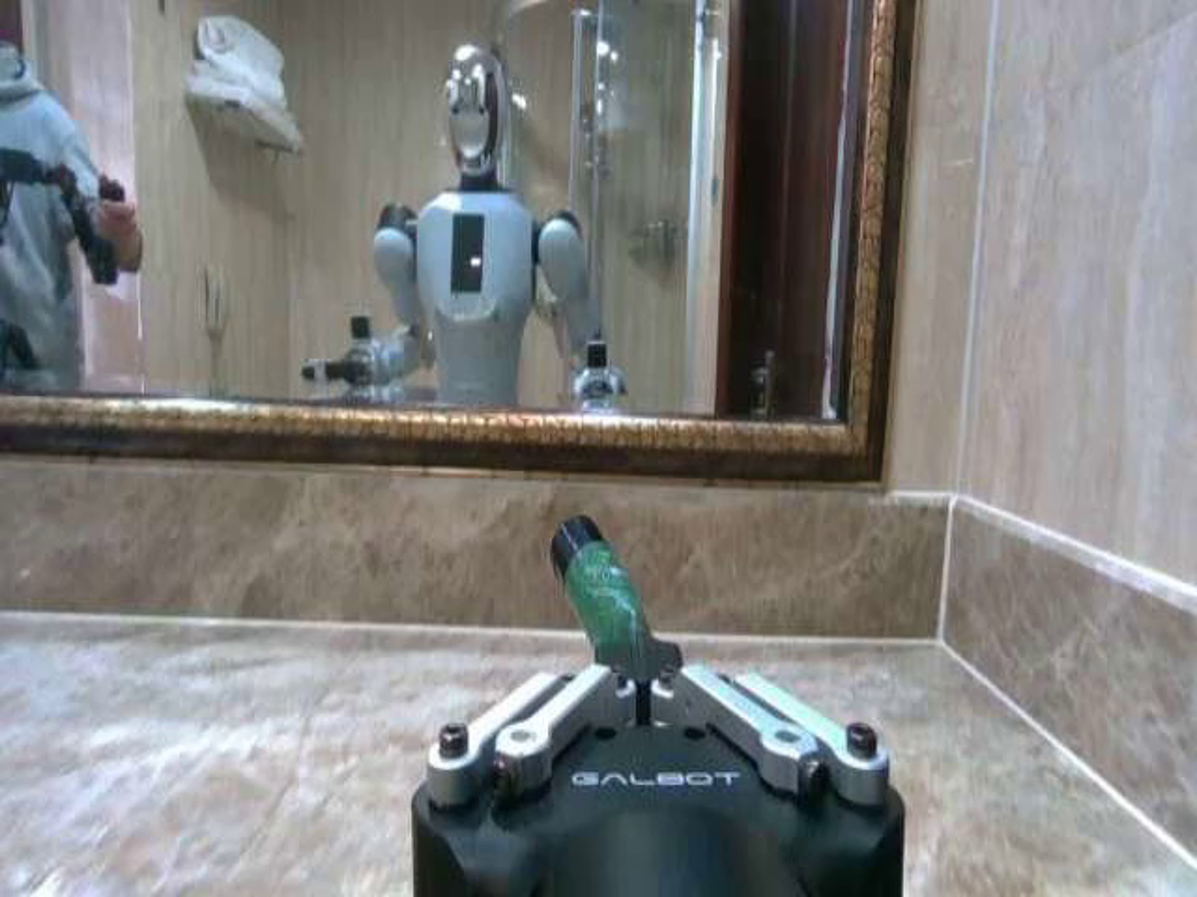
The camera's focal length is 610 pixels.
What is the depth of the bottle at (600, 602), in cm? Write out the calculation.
Physical size ~ 2.6 cm
Edge pixels: (576, 614), (634, 587)
Size in the image = sqrt((634 - 576)**2 + (614 - 587)**2) = 64 px
Depth = focal length * physical size / size in the image = 610 * 2.6 / 64 = 24.8 cm
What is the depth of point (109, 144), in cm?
51.5
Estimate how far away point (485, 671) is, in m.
0.577
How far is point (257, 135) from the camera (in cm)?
52.2
